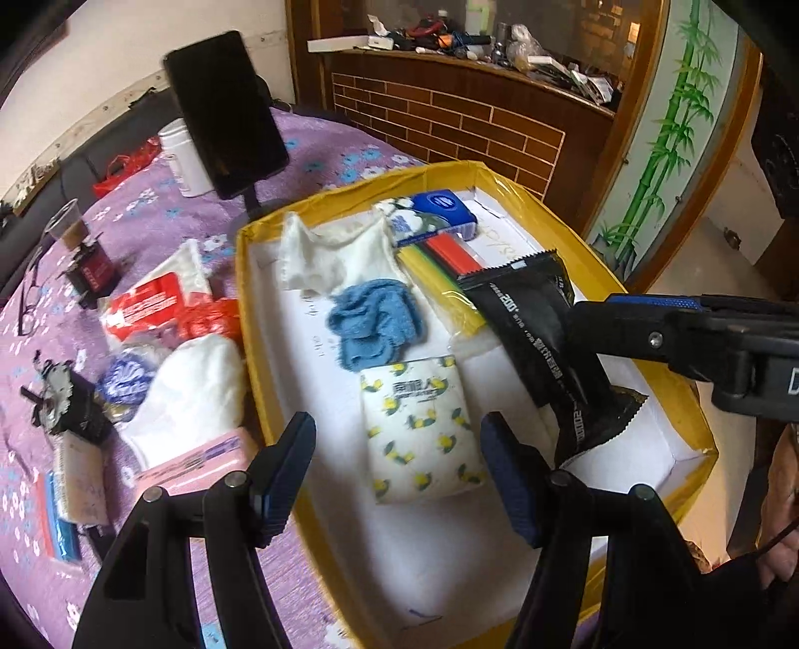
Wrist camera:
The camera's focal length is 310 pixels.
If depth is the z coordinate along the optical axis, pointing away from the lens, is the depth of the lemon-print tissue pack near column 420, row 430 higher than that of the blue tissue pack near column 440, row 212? no
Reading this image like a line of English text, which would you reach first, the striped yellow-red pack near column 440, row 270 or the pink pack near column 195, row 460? the pink pack
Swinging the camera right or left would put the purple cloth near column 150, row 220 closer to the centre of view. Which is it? left
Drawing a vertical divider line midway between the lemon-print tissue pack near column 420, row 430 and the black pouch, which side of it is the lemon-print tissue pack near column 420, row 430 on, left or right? left
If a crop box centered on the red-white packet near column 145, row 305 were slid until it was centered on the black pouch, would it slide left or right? right
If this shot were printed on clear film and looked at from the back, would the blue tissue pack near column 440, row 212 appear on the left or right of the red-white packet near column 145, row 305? left
